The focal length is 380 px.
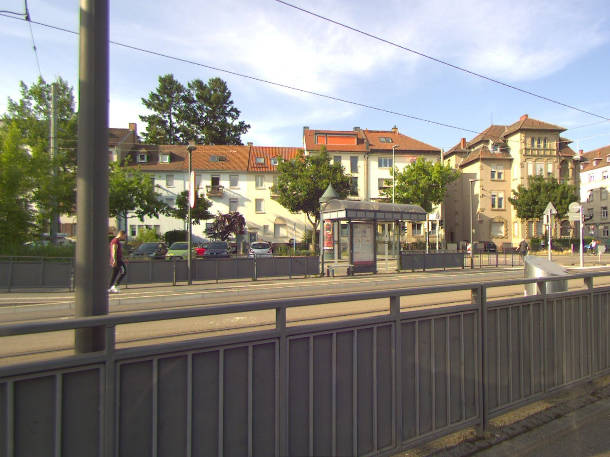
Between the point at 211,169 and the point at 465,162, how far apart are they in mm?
35747

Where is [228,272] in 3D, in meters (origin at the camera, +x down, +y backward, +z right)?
(1.54, -13.66, -2.74)

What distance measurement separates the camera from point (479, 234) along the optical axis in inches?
1981

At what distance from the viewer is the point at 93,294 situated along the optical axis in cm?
952

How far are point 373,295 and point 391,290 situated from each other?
1.26 meters

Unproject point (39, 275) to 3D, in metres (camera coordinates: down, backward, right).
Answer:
(1.31, -11.11, -7.60)

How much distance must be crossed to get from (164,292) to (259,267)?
188 inches

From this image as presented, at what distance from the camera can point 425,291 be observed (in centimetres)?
1088

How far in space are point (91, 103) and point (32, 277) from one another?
39.4 ft

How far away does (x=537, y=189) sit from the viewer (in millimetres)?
42172

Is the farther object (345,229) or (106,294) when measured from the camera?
(345,229)

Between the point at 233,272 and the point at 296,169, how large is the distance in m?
24.8

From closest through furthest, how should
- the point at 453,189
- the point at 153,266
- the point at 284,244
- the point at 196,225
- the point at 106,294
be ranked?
the point at 106,294
the point at 153,266
the point at 284,244
the point at 196,225
the point at 453,189

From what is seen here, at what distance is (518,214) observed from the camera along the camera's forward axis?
4394cm

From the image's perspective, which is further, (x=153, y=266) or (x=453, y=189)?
(x=453, y=189)

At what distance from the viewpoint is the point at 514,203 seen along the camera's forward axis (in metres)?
42.3

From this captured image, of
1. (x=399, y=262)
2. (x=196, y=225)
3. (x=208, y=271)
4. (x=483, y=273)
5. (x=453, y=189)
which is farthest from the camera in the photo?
(x=453, y=189)

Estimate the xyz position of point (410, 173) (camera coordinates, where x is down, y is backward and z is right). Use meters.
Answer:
(-5.45, -38.52, 10.92)

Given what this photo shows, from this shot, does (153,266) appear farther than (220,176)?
No

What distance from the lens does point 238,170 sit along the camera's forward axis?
159ft

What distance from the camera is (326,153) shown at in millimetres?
40087

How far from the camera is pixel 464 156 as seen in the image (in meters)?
54.0

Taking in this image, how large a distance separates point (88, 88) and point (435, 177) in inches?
1525
